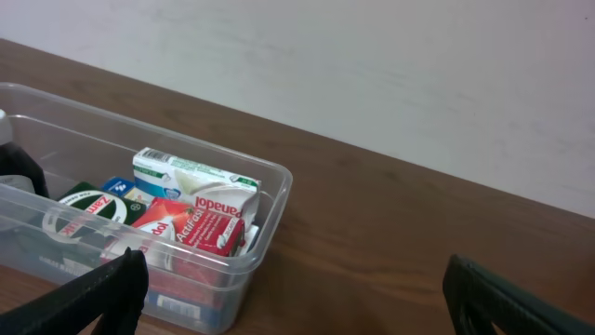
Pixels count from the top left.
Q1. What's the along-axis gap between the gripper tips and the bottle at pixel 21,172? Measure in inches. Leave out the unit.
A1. 5.9

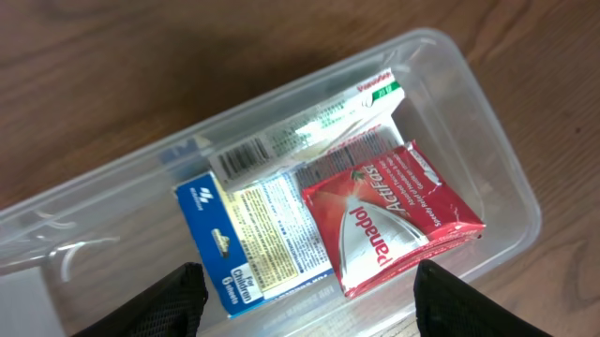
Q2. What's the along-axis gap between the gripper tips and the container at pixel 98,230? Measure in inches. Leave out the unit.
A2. 4.8

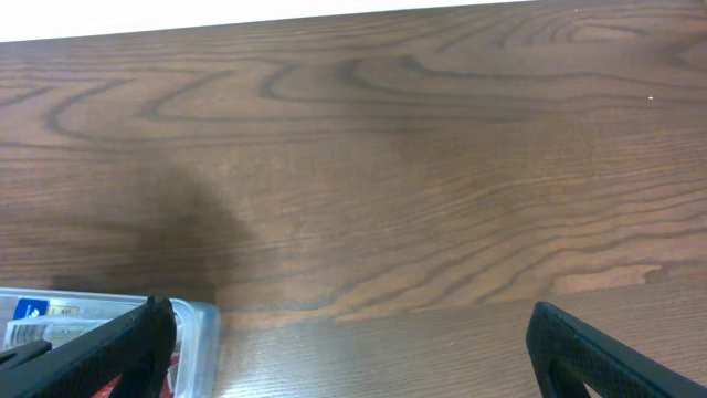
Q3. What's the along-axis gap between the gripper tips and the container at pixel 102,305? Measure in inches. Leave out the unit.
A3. 6.9

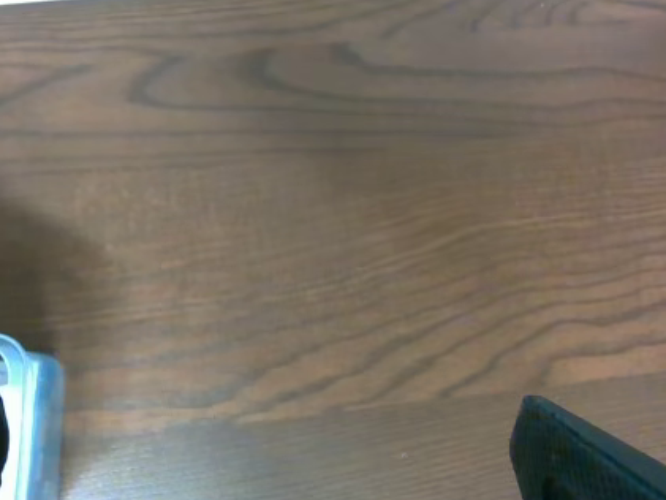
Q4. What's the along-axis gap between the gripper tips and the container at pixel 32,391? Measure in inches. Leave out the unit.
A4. 6.9

